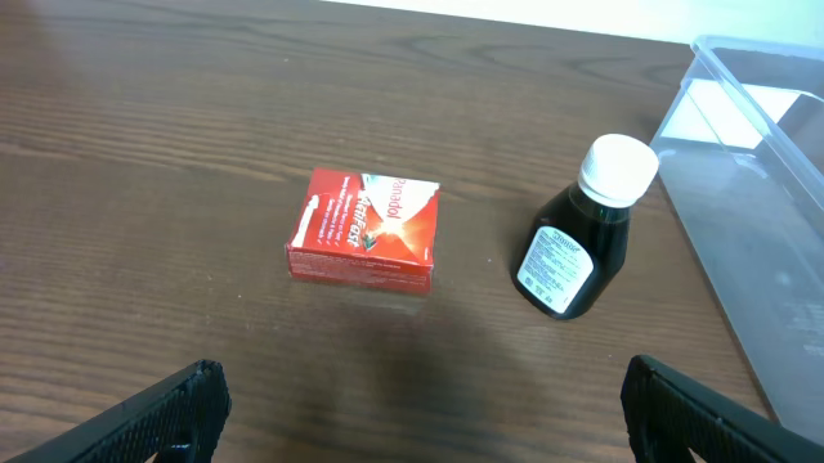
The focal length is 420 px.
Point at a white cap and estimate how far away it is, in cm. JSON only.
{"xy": [619, 167], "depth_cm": 18.3}
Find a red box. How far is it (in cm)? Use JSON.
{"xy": [362, 242], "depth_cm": 24.3}
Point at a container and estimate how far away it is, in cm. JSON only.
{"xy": [737, 145], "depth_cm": 28.2}
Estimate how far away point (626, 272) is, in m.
0.28
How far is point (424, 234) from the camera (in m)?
0.25
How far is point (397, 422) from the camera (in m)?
0.21
